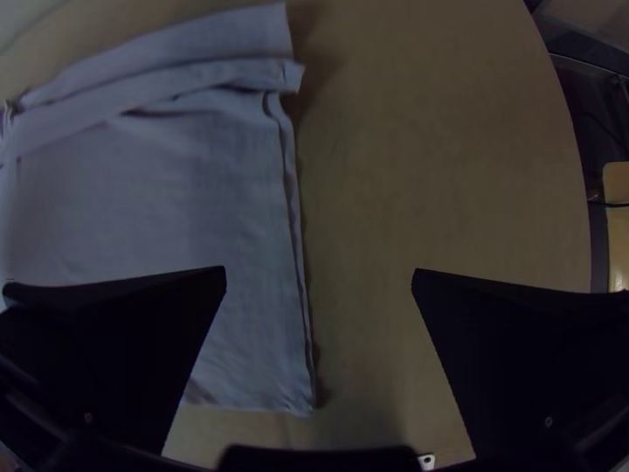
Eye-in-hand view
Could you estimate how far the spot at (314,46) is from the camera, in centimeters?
It's roughly 24 centimeters from the lens.

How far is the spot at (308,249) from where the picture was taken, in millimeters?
The camera is 241 millimeters from the spot at (308,249).

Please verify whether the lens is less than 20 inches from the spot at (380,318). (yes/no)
yes

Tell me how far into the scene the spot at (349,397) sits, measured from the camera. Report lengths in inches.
I'd say 9 inches.

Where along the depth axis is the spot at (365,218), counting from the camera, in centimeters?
The spot at (365,218) sits about 24 centimeters away.

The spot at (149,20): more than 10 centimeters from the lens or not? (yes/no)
yes

